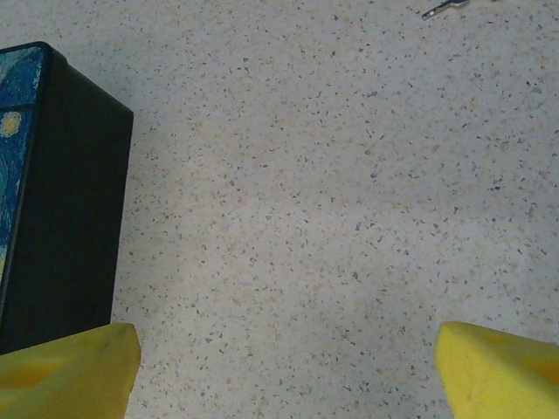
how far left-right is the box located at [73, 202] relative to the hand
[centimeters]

left 14.3cm

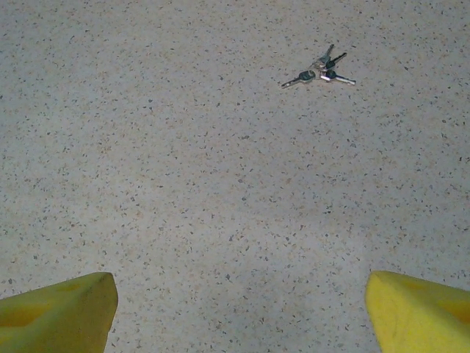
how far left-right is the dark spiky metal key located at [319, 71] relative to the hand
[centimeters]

right 8.4cm

